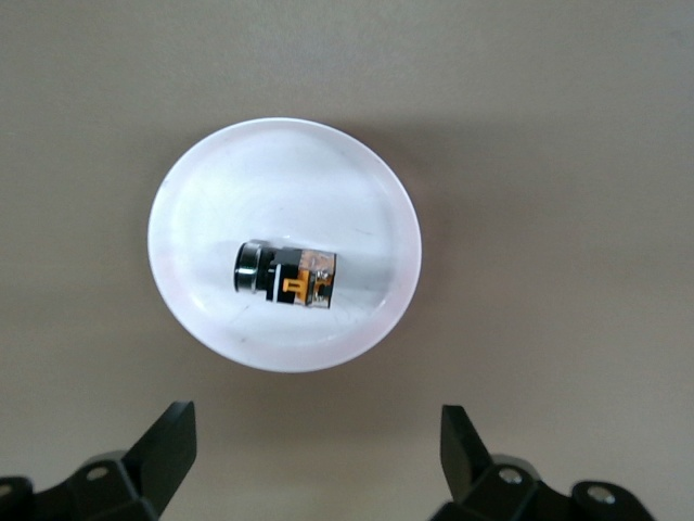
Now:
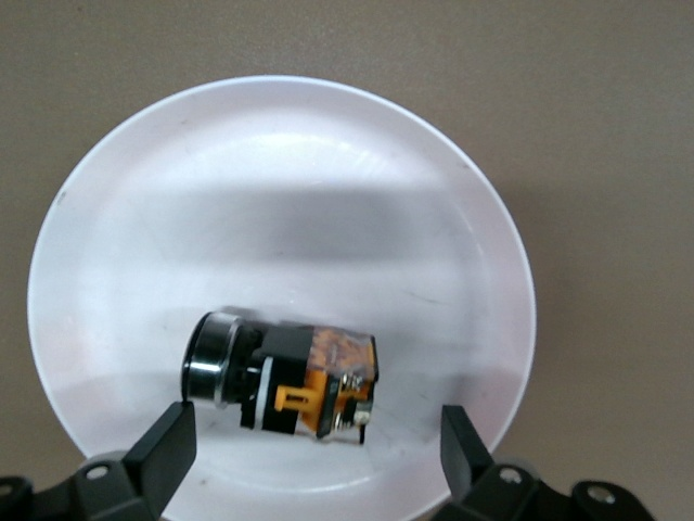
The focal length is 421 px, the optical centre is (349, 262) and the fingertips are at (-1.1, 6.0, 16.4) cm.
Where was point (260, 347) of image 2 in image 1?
[273, 260]
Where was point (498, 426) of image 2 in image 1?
[405, 301]
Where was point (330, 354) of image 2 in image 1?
[311, 262]
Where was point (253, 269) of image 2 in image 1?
[266, 218]
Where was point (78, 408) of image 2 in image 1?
[174, 296]
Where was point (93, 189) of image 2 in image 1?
[178, 178]
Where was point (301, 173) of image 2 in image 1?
[292, 164]
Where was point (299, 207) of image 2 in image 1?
[292, 184]
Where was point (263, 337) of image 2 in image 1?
[274, 255]
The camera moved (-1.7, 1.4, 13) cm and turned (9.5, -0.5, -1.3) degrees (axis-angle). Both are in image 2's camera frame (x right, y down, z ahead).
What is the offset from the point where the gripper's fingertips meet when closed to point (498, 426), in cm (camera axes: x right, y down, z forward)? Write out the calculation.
Match in image 1: (405, 301)
Lens distortion: small
Without the rotation = (405, 301) rotated by (-9.5, 0.5, 1.3) degrees = (409, 375)
Shift in x = 409 - 498 = -89 px
Pixels from centre = 409 - 349 = 60 px
Depth = (focal length * move right - pixels from centre * move ahead) / shift = (421 * (-1.7) - 60 * 13) / (-89) = (-715.7 - 780) / (-89) = -1495.7 / (-89) = 16.8 cm
Right of the camera = (x - centre x) * depth / focal length = (498 - 349) * 16.8 / 421 = 5.9 cm
Down from the camera = (y - centre y) * depth / focal length = (426 - 262) * 16.8 / 421 = 6.5 cm
Offset = (right, down, depth) - fingertips = (5.9, 6.5, 16.8) - (-1.1, 6.0, 16.4) = (7.0, 0.5, 0.4) cm
If I closed now, would that point be between the fingertips? no
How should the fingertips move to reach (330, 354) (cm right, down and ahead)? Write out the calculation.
Match in image 1: (311, 262)
Lens distortion: small
Without the rotation = (311, 262) rotated by (-9.5, 0.5, 1.3) degrees = (313, 332)
Shift in y = 332 - 354 = -22 px
Pixels from centre = 332 - 262 = 70 px
Depth = (focal length * move down - pixels from centre * move ahead) / shift = (421 * 1.4 - 70 * 13) / (-22) = (589.4 - 910) / (-22) = -320.6 / (-22) = 14.6 cm
Right of the camera = (x - centre x) * depth / focal length = (330 - 349) * 14.6 / 421 = -0.7 cm
Down from the camera = (y - centre y) * depth / focal length = (354 - 262) * 14.6 / 421 = 3.2 cm
Offset = (right, down, depth) - fingertips = (-0.7, 3.2, 14.6) - (-1.1, 6.0, 16.4) = (0.4, -2.8, -1.8) cm
If I closed now, would that point be between the fingertips? no
